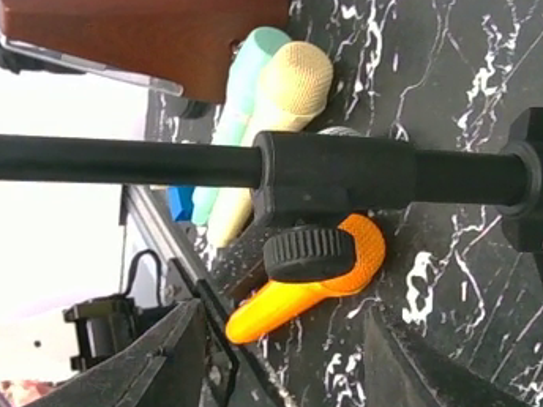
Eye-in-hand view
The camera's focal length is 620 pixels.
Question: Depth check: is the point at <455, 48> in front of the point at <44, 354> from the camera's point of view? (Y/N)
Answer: Y.

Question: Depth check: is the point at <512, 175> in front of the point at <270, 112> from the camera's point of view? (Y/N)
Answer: Y.

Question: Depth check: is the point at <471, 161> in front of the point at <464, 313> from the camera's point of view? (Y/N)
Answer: Y.

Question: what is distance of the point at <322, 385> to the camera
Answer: Maybe 46.6 cm.

